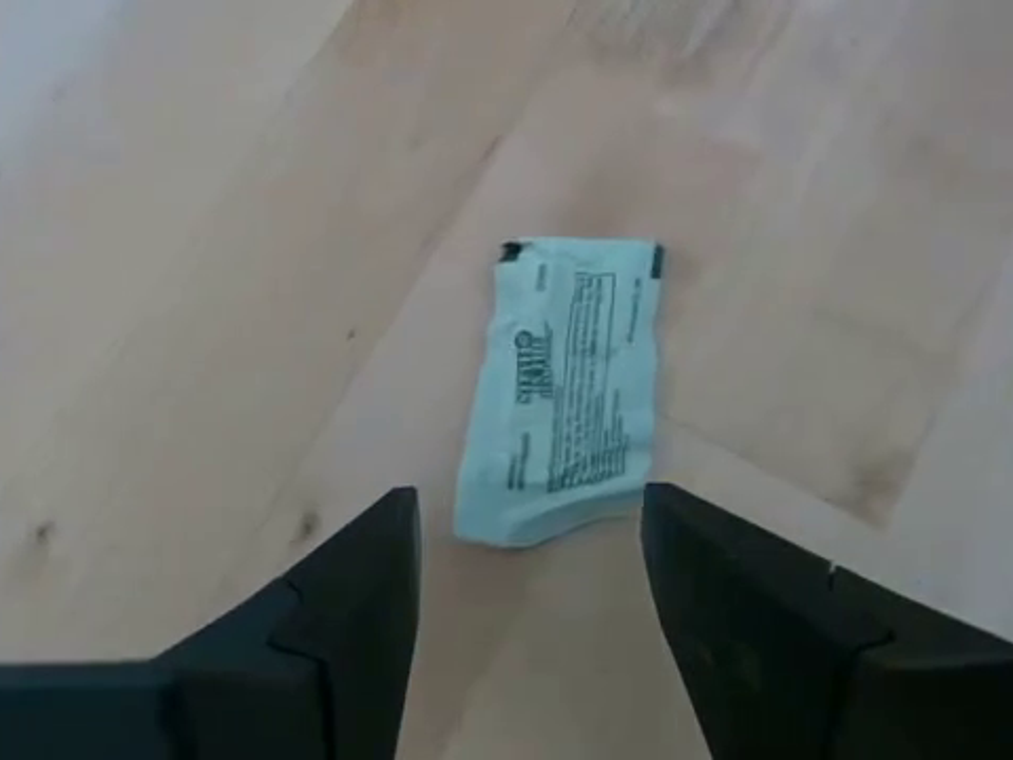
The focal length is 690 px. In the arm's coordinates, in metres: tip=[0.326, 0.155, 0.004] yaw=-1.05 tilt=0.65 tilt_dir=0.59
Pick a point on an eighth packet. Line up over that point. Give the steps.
Eighth packet: at (562, 389)
Where the gripper would land: (526, 507)
Error right in the image ~ 0.006 m
Error up in the image ~ 0.019 m
Image right, in the arm's axes = (cos(yaw), sin(yaw)) = (cos(-1.05), sin(-1.05)) = (0.498, -0.867)
Image up, in the arm's axes = (-sin(yaw), cos(yaw)) = (0.867, 0.498)
Move = error right * image right + error up * image up = 0.006 * (0.498, -0.867) + 0.019 * (0.867, 0.498) = (0.019, 0.004) m
Target = tip + move = (0.326, 0.155) + (0.019, 0.004) = (0.345, 0.159) m
Length of the move = sqrt(0.019**2 + 0.004**2) = 0.019 m
Already lined up (within 0.02 m)? 0.019 < 0.02, so yes
